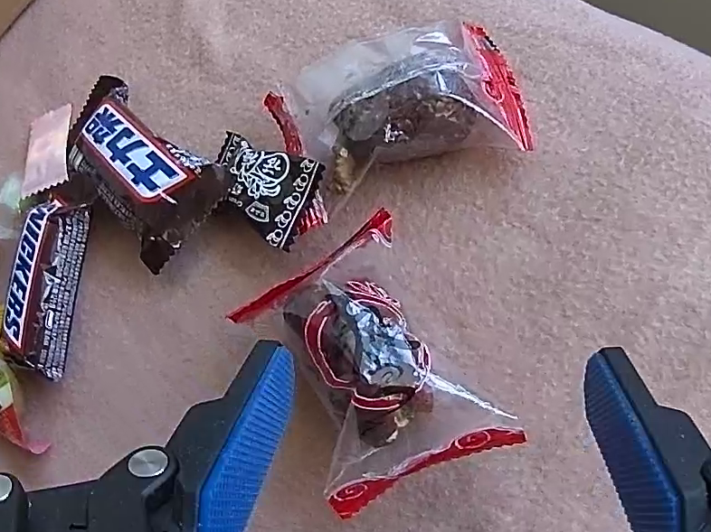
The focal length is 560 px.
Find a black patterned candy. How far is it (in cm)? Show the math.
Position in the image: (273, 189)
Opposite edges: (250, 224), (276, 150)
Apparent size = sqrt((276 - 250)^2 + (224 - 150)^2) = 78 px
Actual size ≈ 2.5 cm
Depth = focal length * actual size / apparent size = 560 * 2.5 / 78 = 17.9 cm
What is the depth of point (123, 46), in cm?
21.2
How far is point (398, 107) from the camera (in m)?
0.17
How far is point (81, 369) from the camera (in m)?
0.17
